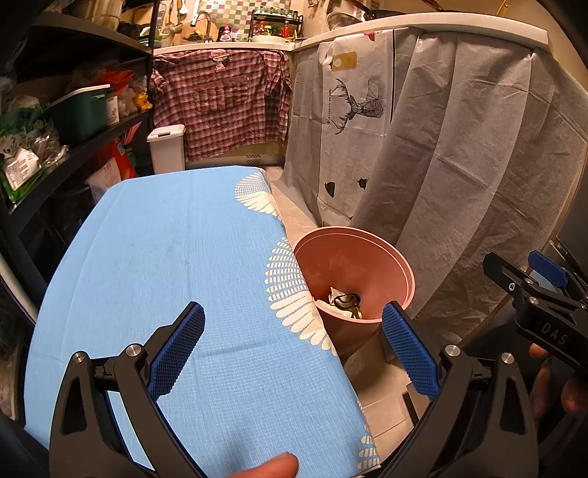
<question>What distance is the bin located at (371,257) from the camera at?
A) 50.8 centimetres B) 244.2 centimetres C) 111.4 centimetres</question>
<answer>A</answer>
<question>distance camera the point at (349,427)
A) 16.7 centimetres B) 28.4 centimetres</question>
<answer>A</answer>
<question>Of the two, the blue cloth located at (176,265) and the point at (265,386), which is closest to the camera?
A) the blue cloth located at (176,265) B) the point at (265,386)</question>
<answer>B</answer>
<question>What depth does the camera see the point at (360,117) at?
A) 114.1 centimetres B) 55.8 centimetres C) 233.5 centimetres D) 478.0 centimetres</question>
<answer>B</answer>
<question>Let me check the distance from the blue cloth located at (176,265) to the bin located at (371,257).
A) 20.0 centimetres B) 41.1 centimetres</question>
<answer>B</answer>
